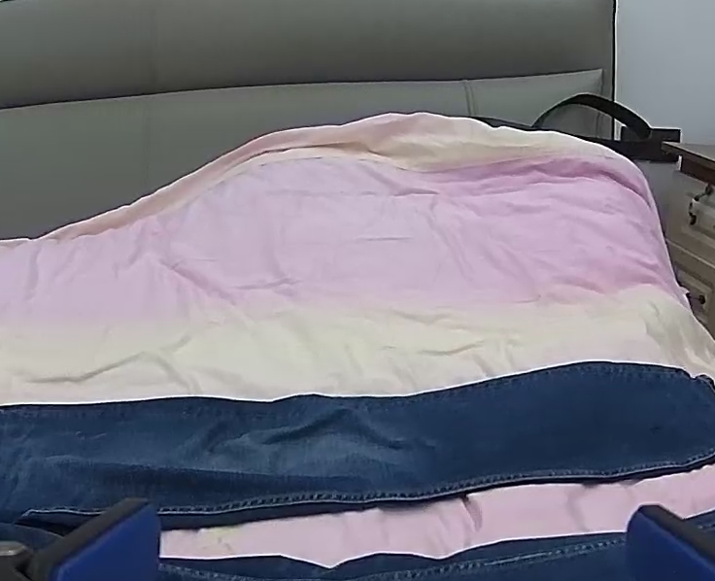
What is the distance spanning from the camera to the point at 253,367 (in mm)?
806

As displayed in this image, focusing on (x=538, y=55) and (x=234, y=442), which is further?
(x=538, y=55)

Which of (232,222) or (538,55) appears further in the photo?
(538,55)

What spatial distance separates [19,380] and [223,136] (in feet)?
2.370

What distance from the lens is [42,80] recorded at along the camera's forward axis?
4.490 ft

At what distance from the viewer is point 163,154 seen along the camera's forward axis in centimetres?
136.3

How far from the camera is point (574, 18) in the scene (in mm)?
1473

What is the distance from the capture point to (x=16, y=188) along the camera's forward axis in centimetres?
135.9

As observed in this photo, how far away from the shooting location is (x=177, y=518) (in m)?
0.562

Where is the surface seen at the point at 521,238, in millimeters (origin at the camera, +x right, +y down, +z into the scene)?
(240, -78, 1048)

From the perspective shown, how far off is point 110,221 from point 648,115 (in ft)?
4.128

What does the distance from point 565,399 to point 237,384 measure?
349 millimetres

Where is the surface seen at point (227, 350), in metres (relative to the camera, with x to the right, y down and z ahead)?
(-0.152, 0.069, 0.838)

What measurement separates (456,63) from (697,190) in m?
0.609

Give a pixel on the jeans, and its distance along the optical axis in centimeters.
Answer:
[259,450], 65.5 centimeters

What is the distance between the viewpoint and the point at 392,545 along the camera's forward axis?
1.749 feet

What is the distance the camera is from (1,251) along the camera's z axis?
1135 mm

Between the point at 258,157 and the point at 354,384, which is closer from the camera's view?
the point at 354,384
